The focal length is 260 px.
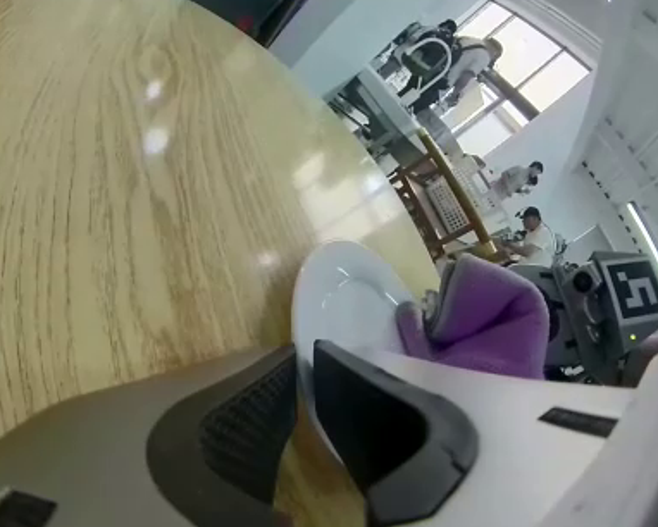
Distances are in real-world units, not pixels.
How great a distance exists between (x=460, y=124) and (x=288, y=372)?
6383mm

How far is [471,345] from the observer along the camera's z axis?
16.2cm

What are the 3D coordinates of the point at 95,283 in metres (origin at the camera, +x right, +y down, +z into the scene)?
(-0.074, 0.010, 0.067)

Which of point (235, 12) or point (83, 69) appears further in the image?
point (235, 12)

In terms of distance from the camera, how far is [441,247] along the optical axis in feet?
2.194

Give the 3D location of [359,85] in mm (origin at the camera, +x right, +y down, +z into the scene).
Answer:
(109, -582, 725)

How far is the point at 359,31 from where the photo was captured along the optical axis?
559 millimetres

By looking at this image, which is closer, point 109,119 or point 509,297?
point 109,119

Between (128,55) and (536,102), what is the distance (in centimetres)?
642.7

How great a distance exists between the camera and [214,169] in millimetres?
129

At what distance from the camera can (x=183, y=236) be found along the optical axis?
10.0 centimetres

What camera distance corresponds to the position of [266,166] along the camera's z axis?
16.8 cm

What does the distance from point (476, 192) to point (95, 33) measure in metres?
0.988

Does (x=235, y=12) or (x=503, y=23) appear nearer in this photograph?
(x=235, y=12)

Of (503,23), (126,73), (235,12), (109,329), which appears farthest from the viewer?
(503,23)

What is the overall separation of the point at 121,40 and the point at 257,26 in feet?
3.448

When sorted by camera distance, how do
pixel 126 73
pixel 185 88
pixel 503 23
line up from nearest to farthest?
1. pixel 126 73
2. pixel 185 88
3. pixel 503 23

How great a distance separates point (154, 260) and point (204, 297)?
0.079 feet

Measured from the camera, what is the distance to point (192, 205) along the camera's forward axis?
109mm

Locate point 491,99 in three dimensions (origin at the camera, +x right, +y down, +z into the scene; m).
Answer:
(3.606, -3.350, 4.382)

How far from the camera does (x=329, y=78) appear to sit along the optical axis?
0.687 m

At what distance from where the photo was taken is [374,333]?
6.50 inches

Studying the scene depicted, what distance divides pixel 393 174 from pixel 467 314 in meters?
0.647
